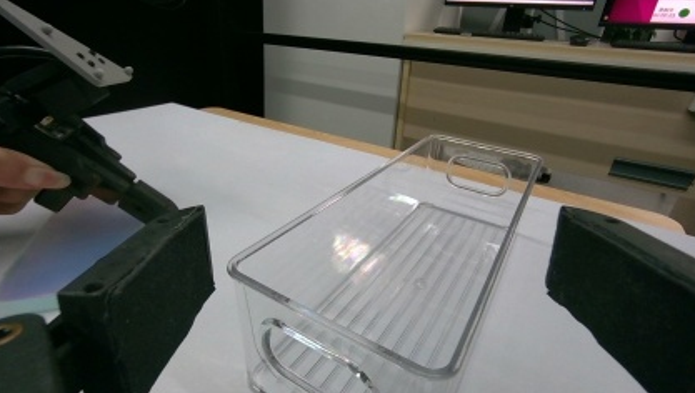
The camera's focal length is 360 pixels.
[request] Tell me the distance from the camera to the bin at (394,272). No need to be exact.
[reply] Looks like 11 inches.
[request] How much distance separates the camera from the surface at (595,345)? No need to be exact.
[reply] 8 inches from the camera.
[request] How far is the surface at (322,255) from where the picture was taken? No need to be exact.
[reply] About 9 inches from the camera.
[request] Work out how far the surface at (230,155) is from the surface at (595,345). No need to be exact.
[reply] Best guess: 16 inches.
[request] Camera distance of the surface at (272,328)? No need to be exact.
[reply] 6 inches or so.
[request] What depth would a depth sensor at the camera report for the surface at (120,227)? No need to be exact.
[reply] The camera is 12 inches from the surface at (120,227).
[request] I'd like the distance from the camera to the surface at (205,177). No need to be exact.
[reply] The camera is 16 inches from the surface at (205,177).
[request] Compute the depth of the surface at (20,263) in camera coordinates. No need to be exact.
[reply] Estimated at 10 inches.
